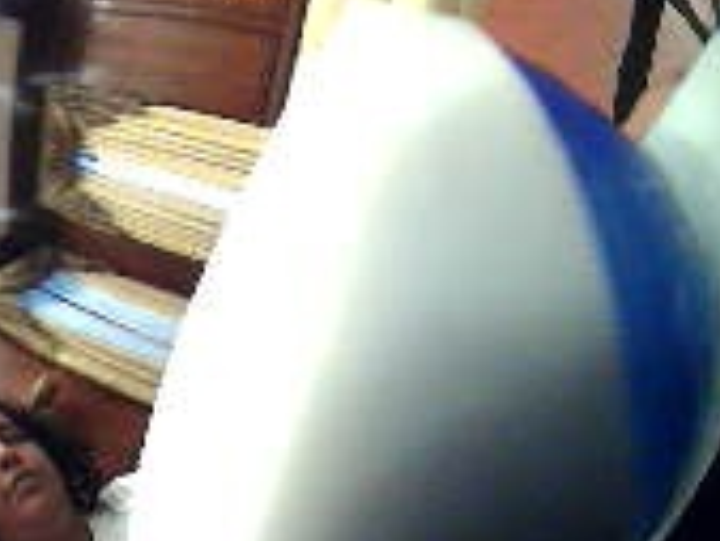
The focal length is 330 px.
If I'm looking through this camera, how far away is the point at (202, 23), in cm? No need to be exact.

215 cm

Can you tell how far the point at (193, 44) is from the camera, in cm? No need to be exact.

222 cm

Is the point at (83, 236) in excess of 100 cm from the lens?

yes

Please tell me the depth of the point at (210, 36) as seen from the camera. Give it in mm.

2217 mm

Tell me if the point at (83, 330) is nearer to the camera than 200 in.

yes

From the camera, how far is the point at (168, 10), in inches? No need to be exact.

79 in

